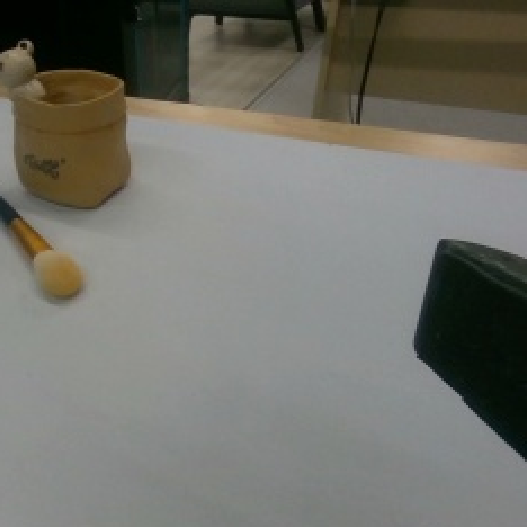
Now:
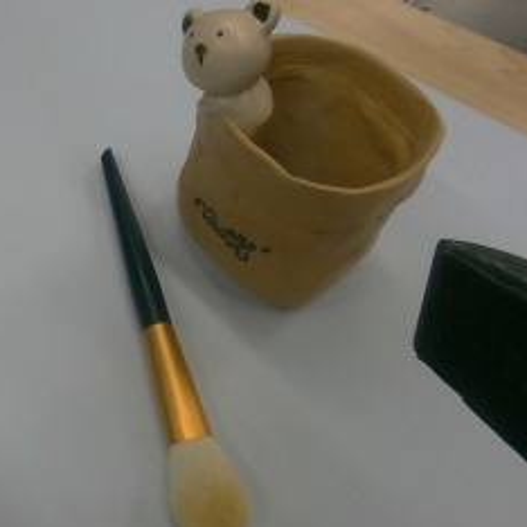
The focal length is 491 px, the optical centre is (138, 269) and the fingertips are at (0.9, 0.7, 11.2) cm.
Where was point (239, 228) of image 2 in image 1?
[47, 155]
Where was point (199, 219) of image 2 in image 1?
[29, 170]
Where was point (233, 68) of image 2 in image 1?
[16, 70]
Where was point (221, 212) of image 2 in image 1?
[36, 152]
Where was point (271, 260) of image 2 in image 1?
[69, 167]
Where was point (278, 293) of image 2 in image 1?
[83, 195]
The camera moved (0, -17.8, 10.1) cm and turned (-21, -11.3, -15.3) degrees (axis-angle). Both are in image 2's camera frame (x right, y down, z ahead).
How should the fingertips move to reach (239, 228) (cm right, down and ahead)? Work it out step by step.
In image 1: (47, 155)
Lens distortion: small
With the camera's turn undone = (47, 155) rotated by (21, 11.3, 15.3) degrees = (203, -70)
Disparity in y = -70 - 228 = -298 px
Pixels from centre = -70 - 269 = -339 px
Depth = (focal length * move down - pixels from centre * move ahead) / disparity = (491 * (-17.8) - (-339) * 10.1) / (-298) = (-8739.8 - (-3423.9)) / (-298) = -5315.9 / (-298) = 17.8 cm
Right of the camera = (x - centre x) * depth / focal length = (239 - 138) * 17.8 / 491 = 3.7 cm
Down from the camera = (y - centre y) * depth / focal length = (228 - 269) * 17.8 / 491 = -1.5 cm
From the fingertips = (right, down, depth) - fingertips = (3.7, -1.5, 17.8) - (0.9, 0.7, 11.2) = (2.8, -2.2, 6.6) cm
Would closing now pinch that exact spot? no
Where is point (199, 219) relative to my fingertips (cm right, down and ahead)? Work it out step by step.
In image 1: (29, 170)
Lens distortion: small
With the camera's turn undone = (29, 170) rotated by (21, 11.3, 15.3) degrees = (178, -54)
Disparity in y = -54 - 219 = -273 px
Pixels from centre = -54 - 269 = -323 px
Depth = (focal length * move down - pixels from centre * move ahead) / disparity = (491 * (-17.8) - (-323) * 10.1) / (-273) = (-8739.8 - (-3262.3)) / (-273) = -5477.5 / (-273) = 20.1 cm
Right of the camera = (x - centre x) * depth / focal length = (199 - 138) * 20.1 / 491 = 2.5 cm
Down from the camera = (y - centre y) * depth / focal length = (219 - 269) * 20.1 / 491 = -2.0 cm
From the fingertips = (right, down, depth) - fingertips = (2.5, -2.0, 20.1) - (0.9, 0.7, 11.2) = (1.6, -2.7, 8.9) cm
Would closing now pinch that exact spot? no
